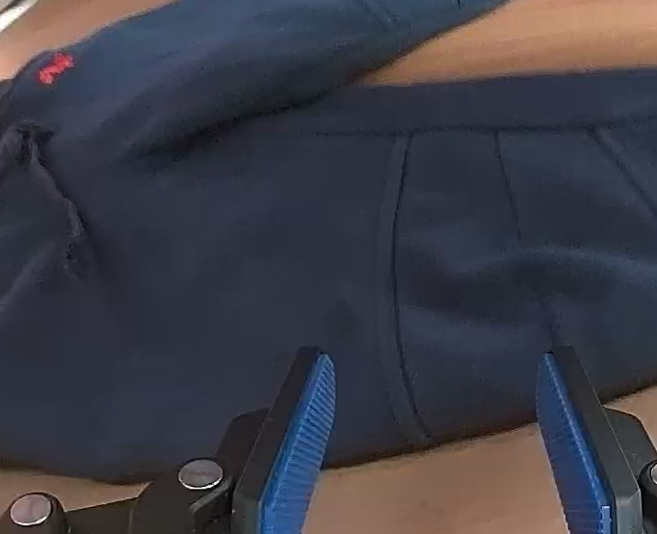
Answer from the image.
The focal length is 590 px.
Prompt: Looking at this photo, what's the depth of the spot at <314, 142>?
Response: 231 millimetres

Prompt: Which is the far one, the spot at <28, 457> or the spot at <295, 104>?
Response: the spot at <295, 104>

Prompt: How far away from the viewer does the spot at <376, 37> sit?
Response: 255 millimetres

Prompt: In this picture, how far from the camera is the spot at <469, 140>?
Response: 207 millimetres

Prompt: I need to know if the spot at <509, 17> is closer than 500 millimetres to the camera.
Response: yep

